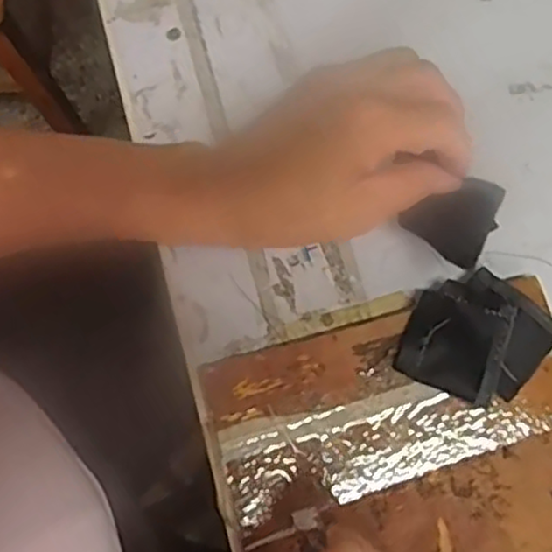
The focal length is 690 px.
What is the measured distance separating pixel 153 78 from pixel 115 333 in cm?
50.5

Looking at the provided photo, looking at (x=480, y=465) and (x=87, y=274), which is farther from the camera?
(x=87, y=274)

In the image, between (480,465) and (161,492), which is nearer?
(480,465)

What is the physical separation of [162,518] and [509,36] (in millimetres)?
625

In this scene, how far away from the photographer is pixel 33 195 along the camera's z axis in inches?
11.28

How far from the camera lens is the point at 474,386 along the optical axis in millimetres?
336

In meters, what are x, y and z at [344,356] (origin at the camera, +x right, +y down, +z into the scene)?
(0.034, 0.039, 0.348)

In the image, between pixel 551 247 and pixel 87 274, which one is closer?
pixel 551 247

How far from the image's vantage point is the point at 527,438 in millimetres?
343

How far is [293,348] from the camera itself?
35.1 cm

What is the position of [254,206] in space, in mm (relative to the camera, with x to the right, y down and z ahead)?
(-9, -28, 275)

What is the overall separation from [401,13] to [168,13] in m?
0.136

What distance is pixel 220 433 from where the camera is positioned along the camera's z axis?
340 millimetres

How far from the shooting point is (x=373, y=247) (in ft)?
1.209

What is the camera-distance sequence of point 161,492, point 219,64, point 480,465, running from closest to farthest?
point 480,465 → point 219,64 → point 161,492

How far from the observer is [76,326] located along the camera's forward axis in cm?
83.8

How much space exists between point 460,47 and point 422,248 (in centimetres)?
12.4

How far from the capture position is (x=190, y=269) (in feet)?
1.195

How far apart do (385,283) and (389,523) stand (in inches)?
4.56

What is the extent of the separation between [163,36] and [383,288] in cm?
19.0

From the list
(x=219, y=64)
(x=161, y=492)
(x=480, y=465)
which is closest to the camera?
(x=480, y=465)

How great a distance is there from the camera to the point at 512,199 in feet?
1.233

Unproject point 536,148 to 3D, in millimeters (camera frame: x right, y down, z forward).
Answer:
(147, -72, 382)
